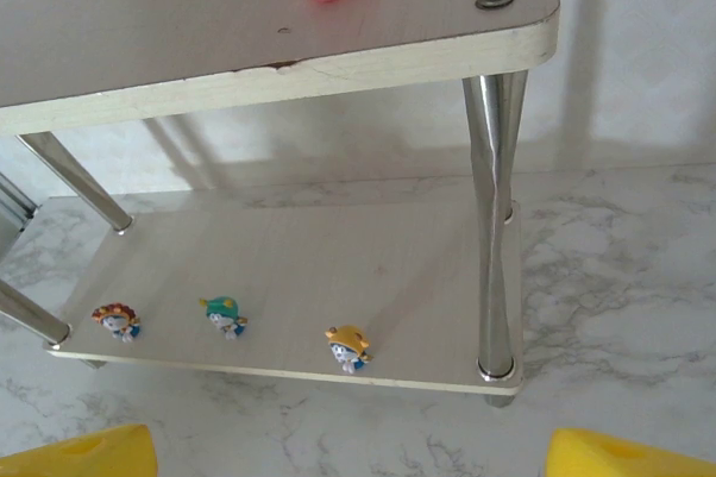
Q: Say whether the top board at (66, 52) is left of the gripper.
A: Yes.
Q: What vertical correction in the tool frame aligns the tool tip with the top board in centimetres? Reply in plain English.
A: Go 7.4 cm up.
